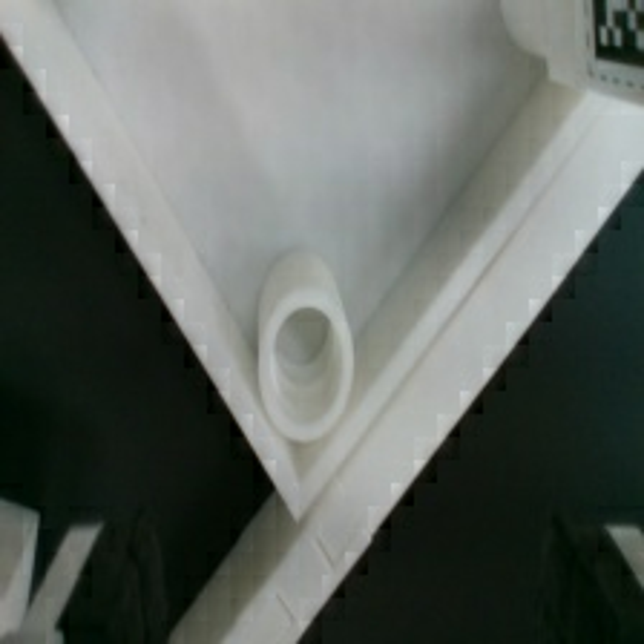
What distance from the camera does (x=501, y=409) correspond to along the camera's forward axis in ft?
0.667

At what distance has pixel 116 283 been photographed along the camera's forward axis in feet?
0.556

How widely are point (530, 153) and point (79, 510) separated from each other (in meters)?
0.190

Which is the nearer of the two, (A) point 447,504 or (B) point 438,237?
(B) point 438,237

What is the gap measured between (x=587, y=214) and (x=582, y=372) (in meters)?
0.061

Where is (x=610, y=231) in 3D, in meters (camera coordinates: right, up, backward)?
(0.120, 0.020, -0.192)

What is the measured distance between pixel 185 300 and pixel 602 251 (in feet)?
0.557

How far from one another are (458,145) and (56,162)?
14.6 cm

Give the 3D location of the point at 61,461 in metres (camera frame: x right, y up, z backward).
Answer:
(-0.105, -0.032, -0.181)

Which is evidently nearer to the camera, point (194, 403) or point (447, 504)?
point (194, 403)

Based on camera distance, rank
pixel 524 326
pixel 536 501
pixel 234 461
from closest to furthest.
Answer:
pixel 524 326 < pixel 234 461 < pixel 536 501

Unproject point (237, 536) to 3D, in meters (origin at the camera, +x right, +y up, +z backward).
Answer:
(-0.039, -0.054, -0.198)

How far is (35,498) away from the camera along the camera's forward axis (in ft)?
0.600

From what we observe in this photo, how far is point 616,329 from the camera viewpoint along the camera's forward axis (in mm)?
202

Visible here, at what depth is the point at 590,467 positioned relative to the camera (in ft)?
0.709

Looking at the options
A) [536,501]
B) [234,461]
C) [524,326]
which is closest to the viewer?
[524,326]

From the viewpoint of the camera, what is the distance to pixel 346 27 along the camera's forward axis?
0.529 feet

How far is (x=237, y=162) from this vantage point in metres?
0.165

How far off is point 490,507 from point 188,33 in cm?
17.2

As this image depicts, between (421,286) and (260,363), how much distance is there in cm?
6.2

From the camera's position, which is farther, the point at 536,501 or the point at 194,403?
the point at 536,501

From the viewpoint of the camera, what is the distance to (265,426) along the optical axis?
0.527 ft

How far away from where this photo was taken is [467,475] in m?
0.208
